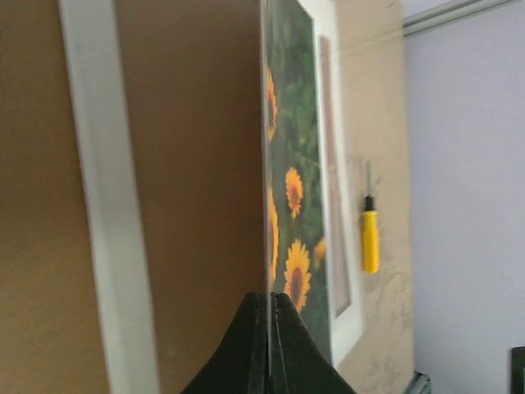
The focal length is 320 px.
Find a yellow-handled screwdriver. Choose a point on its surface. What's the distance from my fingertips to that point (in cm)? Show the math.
Where the fingertips would meet: at (268, 311), depth ≈ 9.5 cm
Yellow-handled screwdriver: at (371, 233), depth ≈ 41.0 cm
Forward = object depth − fingertip depth = 41.0 − 9.5 = 31.5 cm
Right of the fingertips ≈ 13.6 cm
Down from the fingertips ≈ 1.2 cm
Total distance = √(forward² + right² + down²) = √(31.5² + 13.6² + 1.2²) = 34.3 cm
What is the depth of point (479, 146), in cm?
59.2
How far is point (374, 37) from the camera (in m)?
0.488
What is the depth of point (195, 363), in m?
0.199
